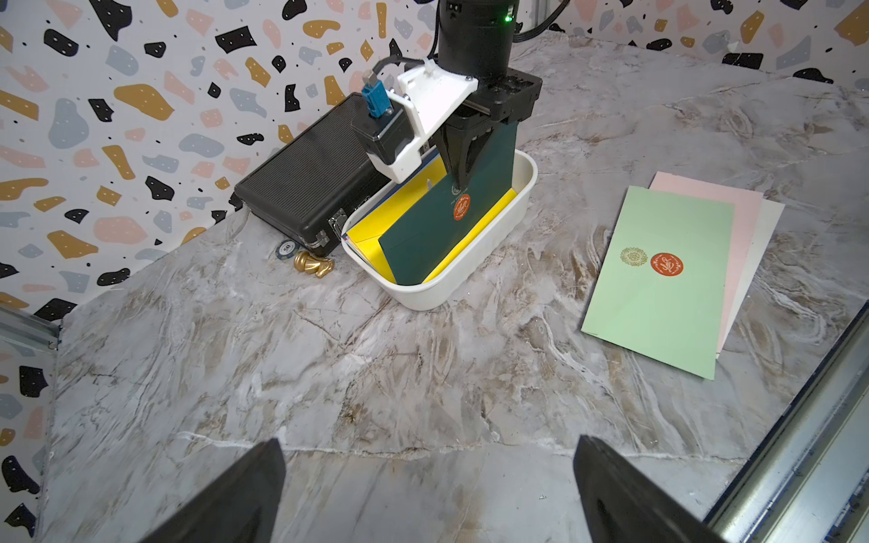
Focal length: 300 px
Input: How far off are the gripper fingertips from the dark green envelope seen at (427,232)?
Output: about 245 millimeters
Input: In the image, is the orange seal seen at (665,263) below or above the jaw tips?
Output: above
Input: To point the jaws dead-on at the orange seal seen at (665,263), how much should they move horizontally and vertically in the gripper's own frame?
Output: 262 millimeters right / 46 millimeters down
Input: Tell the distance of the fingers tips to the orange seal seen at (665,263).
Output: about 362 millimeters
